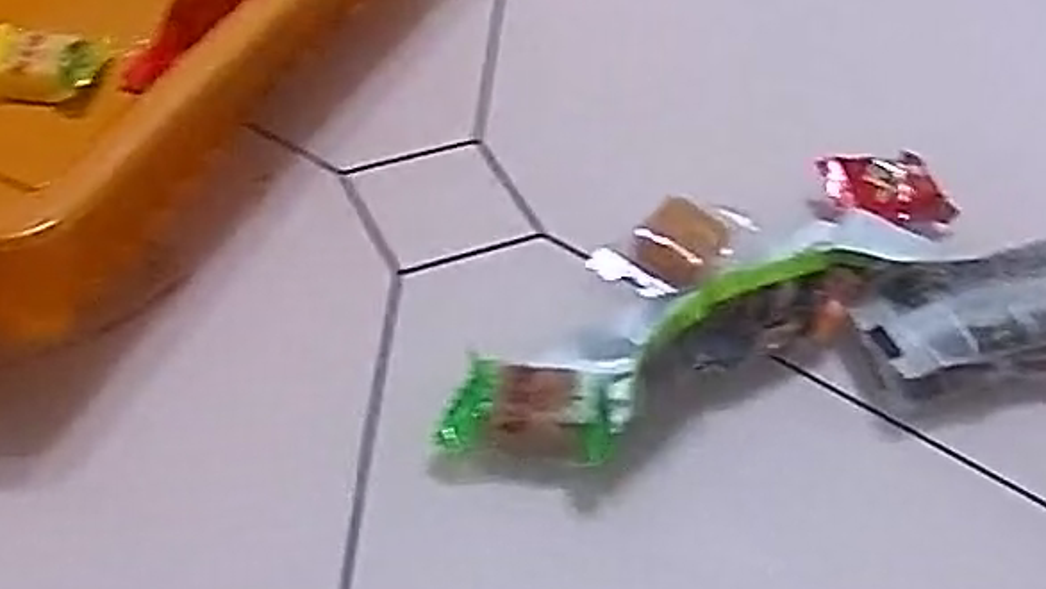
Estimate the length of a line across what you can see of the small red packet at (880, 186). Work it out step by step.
Real span ~ 4.5 cm
Edge pixels: (814, 172), (954, 202)
Apparent span = sqrt((954 - 814)**2 + (202 - 172)**2) = 143 px
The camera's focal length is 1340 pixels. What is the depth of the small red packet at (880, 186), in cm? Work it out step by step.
Distance from the camera = focal length * real span / apparent span = 1340 * 4.5 / 143 = 42.2 cm
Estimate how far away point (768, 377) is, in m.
0.36
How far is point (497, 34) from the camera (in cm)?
44.7
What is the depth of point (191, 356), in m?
0.34
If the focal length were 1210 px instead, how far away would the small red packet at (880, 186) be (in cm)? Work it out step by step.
Distance from the camera = focal length * real span / apparent span = 1210 * 4.5 / 143 = 38.1 cm
